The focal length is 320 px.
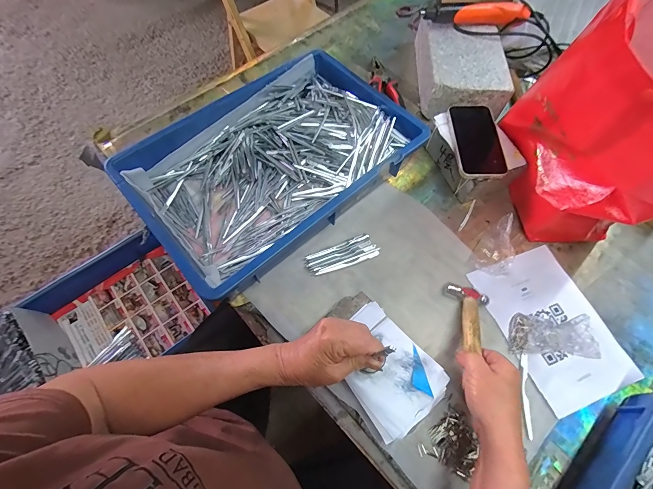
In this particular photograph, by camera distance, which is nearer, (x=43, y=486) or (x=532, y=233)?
(x=43, y=486)

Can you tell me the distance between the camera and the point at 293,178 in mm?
538

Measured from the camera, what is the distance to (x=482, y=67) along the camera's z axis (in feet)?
1.88

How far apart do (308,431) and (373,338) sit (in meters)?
0.65

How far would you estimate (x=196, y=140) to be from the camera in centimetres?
53.6

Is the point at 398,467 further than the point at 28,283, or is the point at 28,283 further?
the point at 28,283

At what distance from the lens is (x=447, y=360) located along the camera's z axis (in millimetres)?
438

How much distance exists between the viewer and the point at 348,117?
0.54 metres

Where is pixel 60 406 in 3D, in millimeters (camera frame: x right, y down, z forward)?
(-208, 126, 253)

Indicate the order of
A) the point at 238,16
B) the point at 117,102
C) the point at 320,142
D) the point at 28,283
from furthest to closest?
the point at 117,102 > the point at 238,16 > the point at 28,283 > the point at 320,142

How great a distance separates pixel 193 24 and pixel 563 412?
5.964 ft

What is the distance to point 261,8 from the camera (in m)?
1.12

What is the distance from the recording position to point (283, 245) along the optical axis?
0.43 metres

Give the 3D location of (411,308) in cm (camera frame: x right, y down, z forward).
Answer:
(12.4, 9.4, 47.4)

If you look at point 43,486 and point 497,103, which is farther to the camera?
point 497,103

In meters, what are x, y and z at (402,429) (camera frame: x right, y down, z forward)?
(0.085, 0.208, 0.364)

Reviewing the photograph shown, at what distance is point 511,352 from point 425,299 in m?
0.13

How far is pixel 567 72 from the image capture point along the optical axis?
1.263 feet

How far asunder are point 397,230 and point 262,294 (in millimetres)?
231

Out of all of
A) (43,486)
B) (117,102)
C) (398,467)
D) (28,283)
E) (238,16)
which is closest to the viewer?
(43,486)

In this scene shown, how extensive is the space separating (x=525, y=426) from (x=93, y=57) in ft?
5.79

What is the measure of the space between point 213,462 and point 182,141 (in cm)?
45.0

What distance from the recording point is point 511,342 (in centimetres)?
44.6
